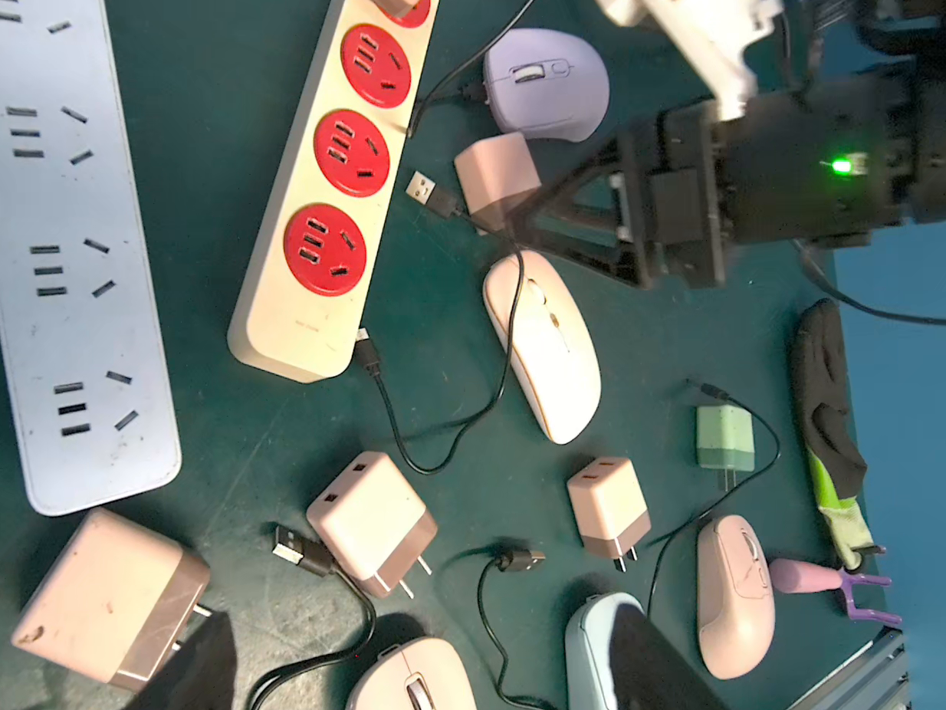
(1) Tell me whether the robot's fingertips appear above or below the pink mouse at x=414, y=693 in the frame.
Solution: The robot's fingertips appear above the pink mouse at x=414, y=693 in the frame.
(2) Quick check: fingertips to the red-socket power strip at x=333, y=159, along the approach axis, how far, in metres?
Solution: 0.162 metres more.
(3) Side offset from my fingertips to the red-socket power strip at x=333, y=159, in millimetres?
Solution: Probably 38 millimetres left.
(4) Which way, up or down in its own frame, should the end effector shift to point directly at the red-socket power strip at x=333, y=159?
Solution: Shift up.
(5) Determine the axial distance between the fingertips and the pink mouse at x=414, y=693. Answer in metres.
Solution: Roughly 0.068 metres ahead of the tips.
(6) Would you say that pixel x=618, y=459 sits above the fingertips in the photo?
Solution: Yes.
